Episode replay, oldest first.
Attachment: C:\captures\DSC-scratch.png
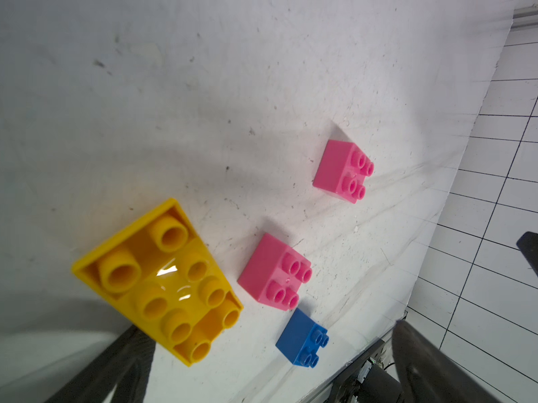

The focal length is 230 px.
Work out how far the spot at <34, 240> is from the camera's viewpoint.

around 7 cm

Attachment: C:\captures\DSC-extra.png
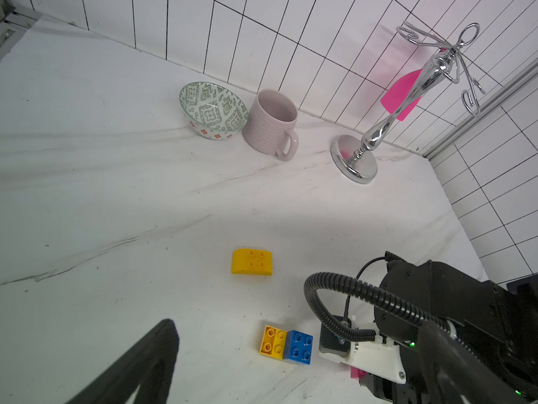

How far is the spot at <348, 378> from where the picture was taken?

around 33 cm

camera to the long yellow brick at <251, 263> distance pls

around 34 cm

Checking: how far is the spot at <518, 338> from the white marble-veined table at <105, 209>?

around 43 cm

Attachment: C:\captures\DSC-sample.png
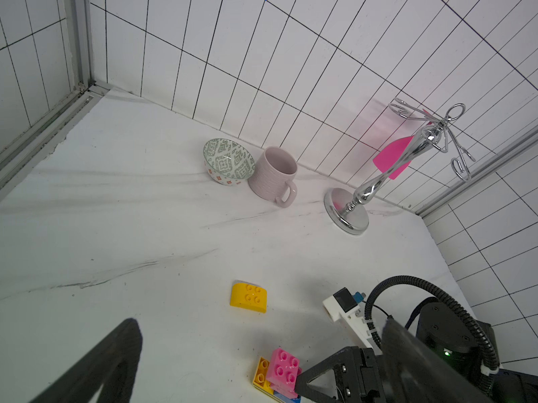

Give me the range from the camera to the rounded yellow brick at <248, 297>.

around 36 cm

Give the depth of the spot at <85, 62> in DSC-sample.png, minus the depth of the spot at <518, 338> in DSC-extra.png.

37 cm

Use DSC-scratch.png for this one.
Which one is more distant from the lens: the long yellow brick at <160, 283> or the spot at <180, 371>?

the spot at <180, 371>

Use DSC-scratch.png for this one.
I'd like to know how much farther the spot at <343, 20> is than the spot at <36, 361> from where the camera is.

around 5 cm

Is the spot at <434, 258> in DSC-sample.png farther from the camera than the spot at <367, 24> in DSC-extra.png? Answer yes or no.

yes

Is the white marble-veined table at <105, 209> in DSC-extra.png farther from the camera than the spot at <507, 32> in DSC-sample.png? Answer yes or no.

no

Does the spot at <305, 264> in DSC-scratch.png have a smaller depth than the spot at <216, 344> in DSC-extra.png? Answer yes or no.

yes

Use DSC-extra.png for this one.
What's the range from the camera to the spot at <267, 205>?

around 43 cm

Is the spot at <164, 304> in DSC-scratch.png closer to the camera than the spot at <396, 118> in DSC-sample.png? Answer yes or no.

yes

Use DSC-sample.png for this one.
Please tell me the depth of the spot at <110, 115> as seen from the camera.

around 46 cm

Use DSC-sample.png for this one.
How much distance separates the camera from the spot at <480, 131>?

around 70 cm

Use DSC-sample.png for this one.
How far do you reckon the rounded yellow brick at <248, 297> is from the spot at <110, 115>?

around 44 cm

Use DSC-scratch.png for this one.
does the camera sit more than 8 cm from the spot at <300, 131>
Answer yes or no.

yes

